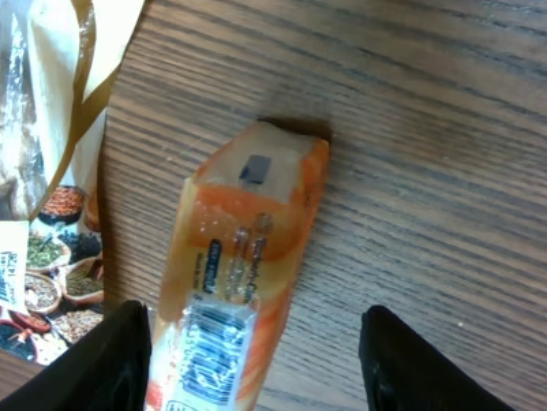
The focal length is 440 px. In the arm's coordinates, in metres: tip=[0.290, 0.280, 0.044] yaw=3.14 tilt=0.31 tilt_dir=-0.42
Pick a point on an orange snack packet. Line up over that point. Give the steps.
Orange snack packet: pixel (255, 187)
Where the gripper would land: (260, 321)
Error right in the image ≈ -0.001 m
Error up in the image ≈ 0.029 m
Image right, in the arm's axes = (cos(yaw), sin(yaw)) = (cos(3.14), sin(3.14)) = (-1.000, 0.002)
Image up, in the arm's axes = (-sin(yaw), cos(yaw)) = (-0.002, -1.000)
Move = error right × image right + error up × image up = -0.001 × (-1.000, 0.002) + 0.029 × (-0.002, -1.000) = (0.001, -0.029) m
Target = tip + move = (0.290, 0.280) + (0.001, -0.029) = (0.291, 0.251) m
Length of the move = √(0.001² + (-0.029)²) = 0.029 m
Lined up before the move (within 0.02 m)? 0.029 ≥ 0.02, so no
